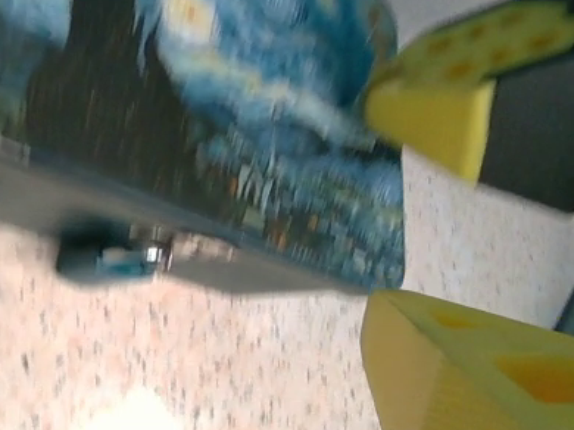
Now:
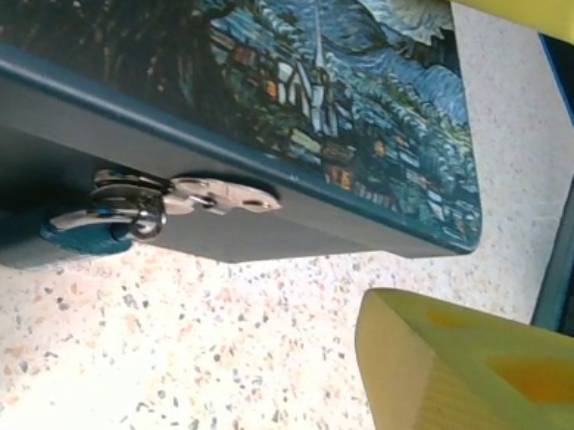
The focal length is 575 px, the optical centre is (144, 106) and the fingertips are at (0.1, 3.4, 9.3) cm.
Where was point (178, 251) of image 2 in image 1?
[191, 283]
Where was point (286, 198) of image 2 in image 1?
[242, 249]
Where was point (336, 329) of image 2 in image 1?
[320, 356]
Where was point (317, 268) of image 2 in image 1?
[306, 307]
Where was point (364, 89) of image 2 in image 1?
[306, 180]
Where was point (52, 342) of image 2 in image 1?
[99, 337]
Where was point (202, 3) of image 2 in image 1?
[192, 138]
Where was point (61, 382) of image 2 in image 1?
[103, 364]
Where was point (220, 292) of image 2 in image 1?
[222, 315]
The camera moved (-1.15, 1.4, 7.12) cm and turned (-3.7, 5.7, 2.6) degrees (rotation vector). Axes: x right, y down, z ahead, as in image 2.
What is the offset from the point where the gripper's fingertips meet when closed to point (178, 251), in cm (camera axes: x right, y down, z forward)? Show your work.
In image 1: (191, 283)
Lens distortion: small
With the camera's turn undone = (191, 283) rotated by (3.7, -5.7, -2.6) degrees = (140, 242)
Shift in x = 140 - 178 = -38 px
Pixels from centre = 140 - 144 = -4 px
Depth = (focal length * move right - pixels from centre * move ahead) / shift = (575 * (-1.15) - (-4) * 7.12) / (-38) = (-661.25 - (-28.48)) / (-38) = -632.77 / (-38) = 16.7 cm
Right of the camera = (x - centre x) * depth / focal length = (178 - 144) * 16.7 / 575 = 1.0 cm
Down from the camera = (y - centre y) * depth / focal length = (251 - 106) * 16.7 / 575 = 4.2 cm
From the fingertips = (right, down, depth) - fingertips = (1.0, 4.2, 16.7) - (0.1, 3.4, 9.3) = (0.9, 0.8, 7.4) cm
Is that point where the fingertips would close? no
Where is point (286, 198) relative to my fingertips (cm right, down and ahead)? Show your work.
In image 1: (242, 249)
Lens distortion: small
With the camera's turn undone = (242, 249) rotated by (3.7, -5.7, -2.6) degrees = (188, 205)
Shift in x = 188 - 286 = -98 px
Pixels from centre = 188 - 144 = 44 px
Depth = (focal length * move right - pixels from centre * move ahead) / shift = (575 * (-1.15) - 44 * 7.12) / (-98) = (-661.25 - 313.28) / (-98) = -974.53 / (-98) = 9.9 cm
Right of the camera = (x - centre x) * depth / focal length = (286 - 144) * 9.9 / 575 = 2.4 cm
Down from the camera = (y - centre y) * depth / focal length = (198 - 106) * 9.9 / 575 = 1.6 cm
From the fingertips = (right, down, depth) - fingertips = (2.4, 1.6, 9.9) - (0.1, 3.4, 9.3) = (2.3, -1.8, 0.6) cm
Is that point where the fingertips would close? maybe
